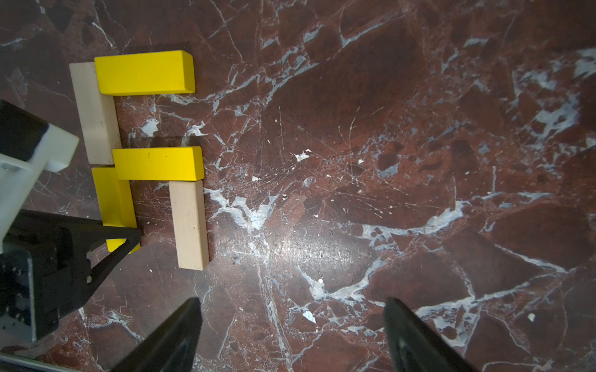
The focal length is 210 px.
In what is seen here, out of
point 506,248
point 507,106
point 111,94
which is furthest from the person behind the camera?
point 111,94

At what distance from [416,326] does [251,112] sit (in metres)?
0.180

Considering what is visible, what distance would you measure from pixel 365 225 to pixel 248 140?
5.22 inches

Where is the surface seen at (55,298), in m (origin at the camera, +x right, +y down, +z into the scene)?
(-0.174, 0.077, 0.154)

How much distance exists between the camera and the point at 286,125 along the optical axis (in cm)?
18.9

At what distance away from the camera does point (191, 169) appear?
198mm

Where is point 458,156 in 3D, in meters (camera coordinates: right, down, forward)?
(0.135, -0.023, 0.170)

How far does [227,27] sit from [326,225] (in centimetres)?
18.7

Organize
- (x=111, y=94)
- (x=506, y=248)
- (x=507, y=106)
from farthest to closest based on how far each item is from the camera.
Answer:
(x=111, y=94) > (x=506, y=248) > (x=507, y=106)

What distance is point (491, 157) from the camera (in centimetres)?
16.6

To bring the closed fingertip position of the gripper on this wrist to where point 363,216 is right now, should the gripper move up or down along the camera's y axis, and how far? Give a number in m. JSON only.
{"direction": "up", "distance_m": 0.024}

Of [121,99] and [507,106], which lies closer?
[507,106]

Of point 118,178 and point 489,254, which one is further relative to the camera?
point 118,178

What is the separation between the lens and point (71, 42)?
8.24 inches

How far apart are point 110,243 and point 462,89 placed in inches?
14.40

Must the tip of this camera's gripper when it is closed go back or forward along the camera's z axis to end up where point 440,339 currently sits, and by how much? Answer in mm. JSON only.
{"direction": "back", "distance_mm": 26}

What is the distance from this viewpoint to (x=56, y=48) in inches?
8.41

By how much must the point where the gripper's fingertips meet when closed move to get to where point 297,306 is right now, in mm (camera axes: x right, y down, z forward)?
(5, 71, 132)

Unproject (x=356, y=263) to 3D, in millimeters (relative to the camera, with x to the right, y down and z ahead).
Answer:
(63, 71, 205)

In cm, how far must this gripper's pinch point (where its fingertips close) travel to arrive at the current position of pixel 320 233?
11.3

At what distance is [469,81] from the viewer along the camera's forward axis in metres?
0.158

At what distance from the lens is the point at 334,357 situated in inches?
9.13

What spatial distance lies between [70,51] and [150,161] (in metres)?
0.135

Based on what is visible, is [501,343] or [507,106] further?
[501,343]

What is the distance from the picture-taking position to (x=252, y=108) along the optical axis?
0.191m

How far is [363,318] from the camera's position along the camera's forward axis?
21.6 centimetres

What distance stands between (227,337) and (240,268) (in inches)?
3.63
